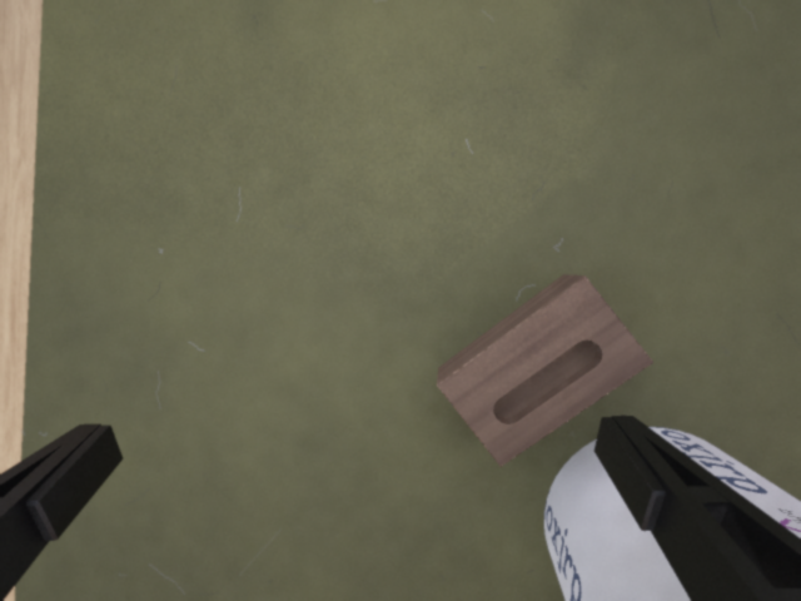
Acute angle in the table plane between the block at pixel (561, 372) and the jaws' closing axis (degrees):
37
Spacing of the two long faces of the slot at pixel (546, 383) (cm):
1.0
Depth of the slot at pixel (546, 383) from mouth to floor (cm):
0.6
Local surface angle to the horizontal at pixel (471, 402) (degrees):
0
